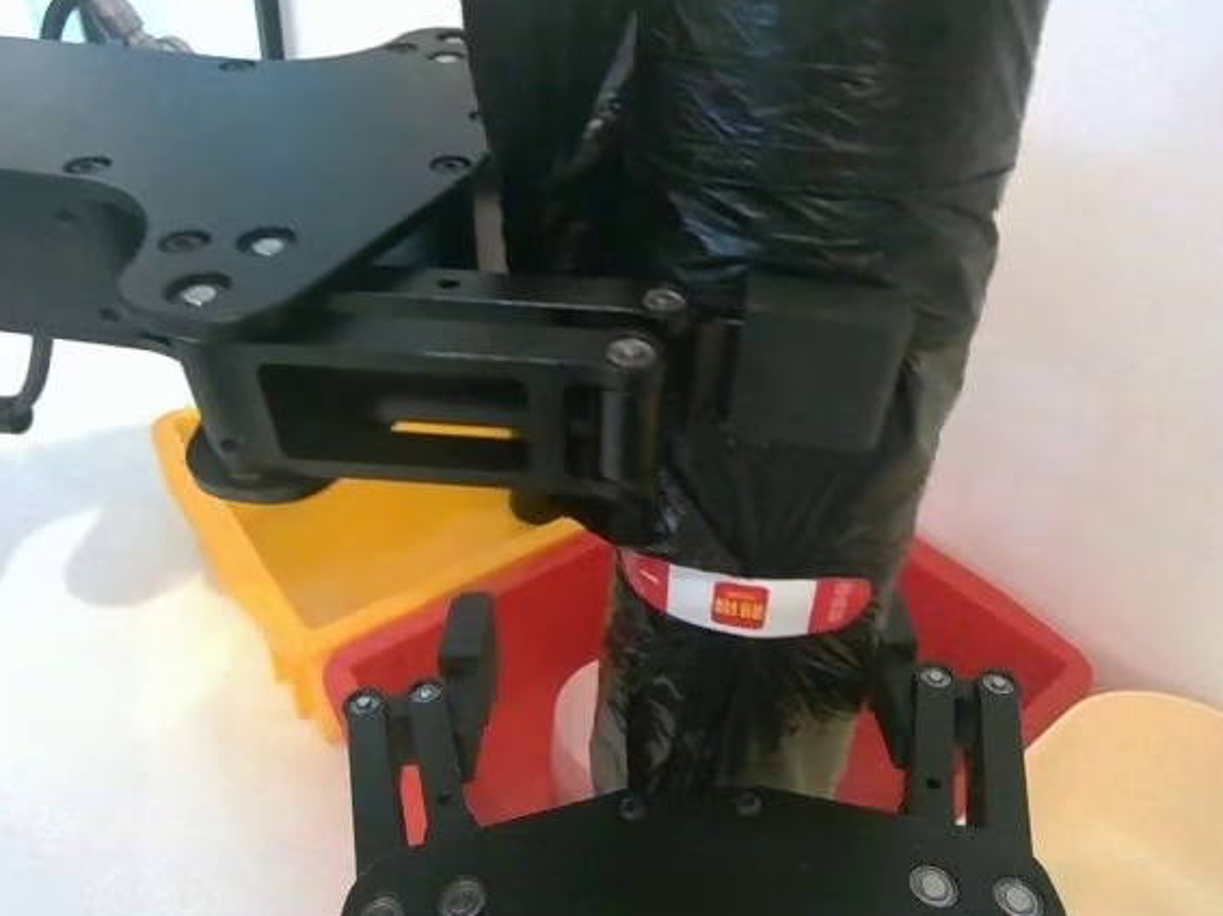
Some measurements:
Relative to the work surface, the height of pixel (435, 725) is 21.1 centimeters.
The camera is 31.9 centimeters above the work surface.
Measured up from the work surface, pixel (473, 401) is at 26.7 centimeters.
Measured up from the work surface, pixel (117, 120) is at 28.2 centimeters.
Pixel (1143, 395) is 16.7 centimeters above the work surface.
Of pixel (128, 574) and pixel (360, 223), pixel (128, 574) is lower.
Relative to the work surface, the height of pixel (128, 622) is 0.0 centimeters.
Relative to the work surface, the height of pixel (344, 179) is 28.2 centimeters.
